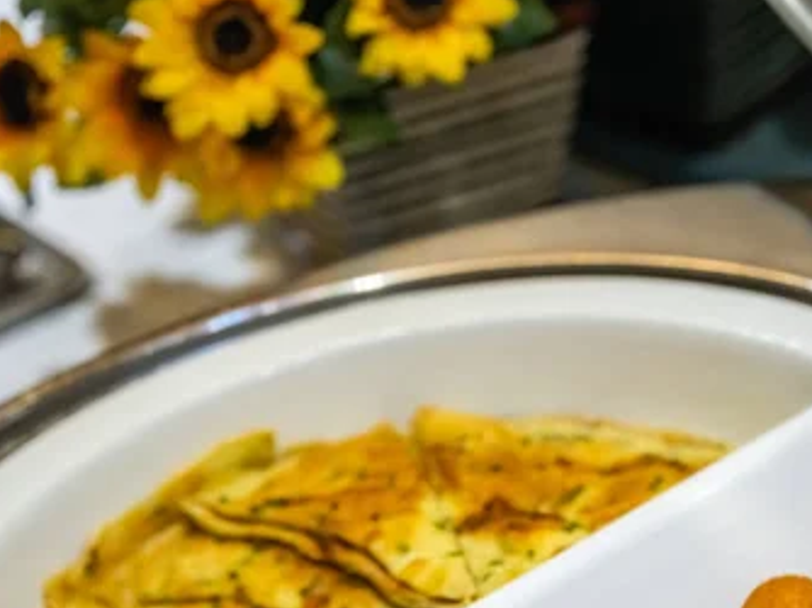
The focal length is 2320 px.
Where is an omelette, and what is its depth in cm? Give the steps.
Location: (553, 465)
Opposite edges: (424, 458), (718, 458)
Size in pixels = 718 − 424 = 294 px
Actual size ≈ 11.2 cm
Distance = focal length × actual size / size in pixels = 2320 × 11.2 / 294 = 88.4 cm
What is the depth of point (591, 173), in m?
1.096
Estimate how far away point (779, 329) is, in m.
0.875
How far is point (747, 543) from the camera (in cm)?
83.5
